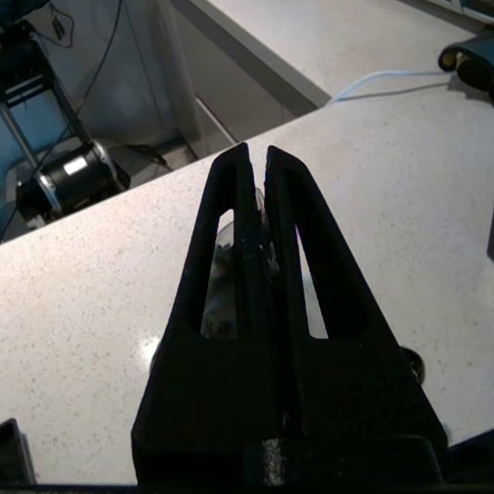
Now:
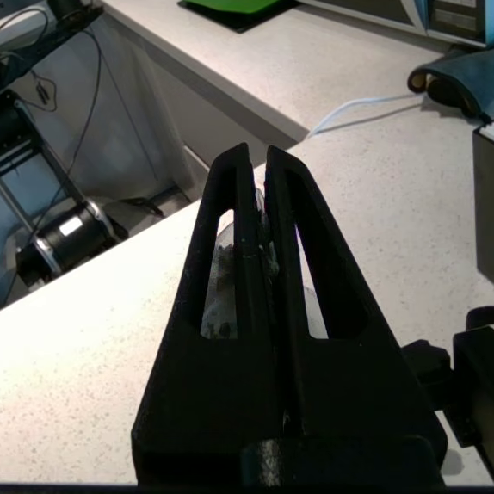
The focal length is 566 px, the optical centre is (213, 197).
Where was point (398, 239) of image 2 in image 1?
[411, 216]
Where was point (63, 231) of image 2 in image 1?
[67, 169]
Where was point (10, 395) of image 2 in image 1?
[13, 325]
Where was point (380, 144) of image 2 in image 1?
[403, 118]
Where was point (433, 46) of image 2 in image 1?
[466, 25]
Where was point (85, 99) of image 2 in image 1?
[101, 39]
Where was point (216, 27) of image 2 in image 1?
out of view
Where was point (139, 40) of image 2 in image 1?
out of view
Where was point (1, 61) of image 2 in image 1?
out of view
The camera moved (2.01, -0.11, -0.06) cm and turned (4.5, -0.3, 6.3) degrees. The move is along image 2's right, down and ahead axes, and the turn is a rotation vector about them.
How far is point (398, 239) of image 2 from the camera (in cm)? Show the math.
Match in image 1: (411, 216)
Lens distortion: small
Without the rotation = (411, 216) rotated by (-4.5, 0.3, -6.3) degrees = (419, 238)
Parallax in x = 419 - 398 = 21 px
Pixels from centre = 419 - 213 = 206 px
Depth = (focal length * move right - pixels from centre * move ahead) / parallax = (566 * 2.01 - 206 * (-0.06)) / 21 = (1137.66 - (-12.36)) / 21 = 1150.02 / 21 = 54.8 cm
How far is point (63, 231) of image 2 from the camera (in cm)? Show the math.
Match in image 1: (67, 169)
Lens distortion: small
Without the rotation = (67, 169) rotated by (-4.5, 0.3, -6.3) degrees = (70, 229)
Parallax in x = 70 - 63 = 7 px, too small to triangulate
Estimated depth: about 140.9 cm
